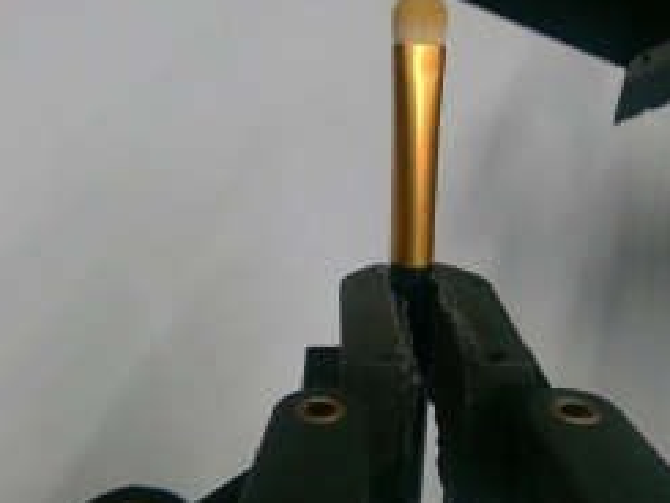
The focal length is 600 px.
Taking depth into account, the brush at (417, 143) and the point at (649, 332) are 21 cm apart.
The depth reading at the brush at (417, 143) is 9 cm.
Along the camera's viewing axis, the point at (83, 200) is 24 cm out.
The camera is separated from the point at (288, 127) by 28 cm.
